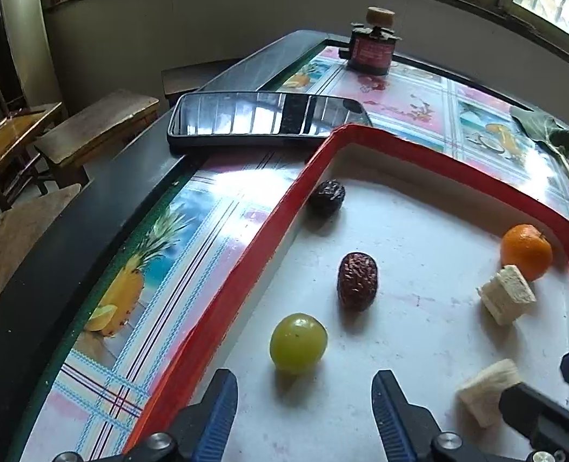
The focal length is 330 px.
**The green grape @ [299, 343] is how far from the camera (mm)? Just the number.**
127

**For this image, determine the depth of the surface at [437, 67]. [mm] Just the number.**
446

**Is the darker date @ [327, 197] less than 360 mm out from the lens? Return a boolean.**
True

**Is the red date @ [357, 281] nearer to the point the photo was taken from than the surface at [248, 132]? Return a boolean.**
True

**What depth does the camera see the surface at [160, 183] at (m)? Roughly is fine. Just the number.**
0.21

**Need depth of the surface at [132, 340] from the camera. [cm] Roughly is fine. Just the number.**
15

